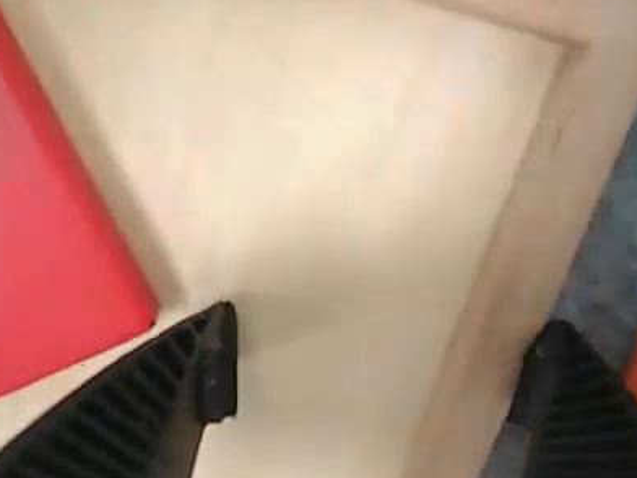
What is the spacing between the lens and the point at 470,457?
138 millimetres

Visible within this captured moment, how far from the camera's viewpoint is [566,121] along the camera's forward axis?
11.5 centimetres

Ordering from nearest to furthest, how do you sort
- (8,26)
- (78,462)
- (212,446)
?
(78,462)
(8,26)
(212,446)

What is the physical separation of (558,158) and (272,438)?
0.071m

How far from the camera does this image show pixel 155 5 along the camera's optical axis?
0.111 meters

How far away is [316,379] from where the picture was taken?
13.6 centimetres

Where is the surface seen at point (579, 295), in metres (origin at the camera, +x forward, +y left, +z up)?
(0.134, -0.045, -0.010)

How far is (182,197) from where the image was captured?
0.122 meters

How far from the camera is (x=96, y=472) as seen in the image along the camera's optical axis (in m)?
0.089

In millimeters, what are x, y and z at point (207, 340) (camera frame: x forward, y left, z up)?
(112, 17, -15)

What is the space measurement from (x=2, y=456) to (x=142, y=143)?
5.3 centimetres

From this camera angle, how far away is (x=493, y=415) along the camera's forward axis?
0.439 ft

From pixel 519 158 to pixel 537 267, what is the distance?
0.018 meters

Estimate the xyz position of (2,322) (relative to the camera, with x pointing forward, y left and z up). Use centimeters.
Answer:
(12.2, 5.3, -1.4)

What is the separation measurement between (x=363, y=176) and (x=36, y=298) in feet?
0.191

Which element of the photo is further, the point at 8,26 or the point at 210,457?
the point at 210,457

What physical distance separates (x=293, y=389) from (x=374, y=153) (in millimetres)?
46

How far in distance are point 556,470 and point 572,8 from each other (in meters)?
0.064

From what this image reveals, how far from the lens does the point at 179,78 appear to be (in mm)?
115

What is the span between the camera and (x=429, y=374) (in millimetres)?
137

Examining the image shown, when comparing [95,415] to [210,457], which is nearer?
[95,415]

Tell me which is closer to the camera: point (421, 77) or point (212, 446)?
point (421, 77)

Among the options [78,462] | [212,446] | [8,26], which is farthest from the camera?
[212,446]
